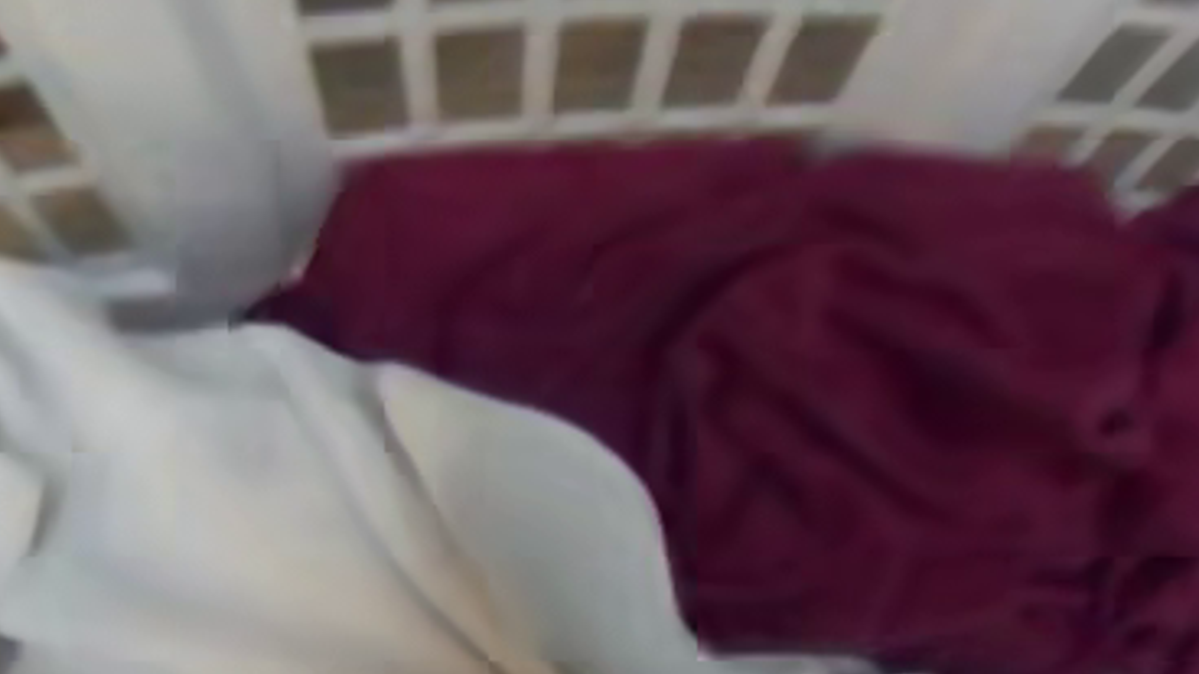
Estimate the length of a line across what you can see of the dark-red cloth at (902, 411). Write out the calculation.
Real span ≈ 11.1 cm
Edge pixels: (805, 650), (1004, 165)
Span in the image = √((1004 - 805)² + (650 - 165)²) = 524 px
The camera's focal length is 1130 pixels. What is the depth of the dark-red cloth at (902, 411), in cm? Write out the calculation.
Depth = focal length × real span / span in the image = 1130 × 11.1 / 524 = 23.9 cm
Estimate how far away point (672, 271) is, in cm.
20.9
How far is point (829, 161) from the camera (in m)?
0.217
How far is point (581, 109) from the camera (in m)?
0.197
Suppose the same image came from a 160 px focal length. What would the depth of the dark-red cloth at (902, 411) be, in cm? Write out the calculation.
Depth = focal length × real span / span in the image = 160 × 11.1 / 524 = 3.4 cm
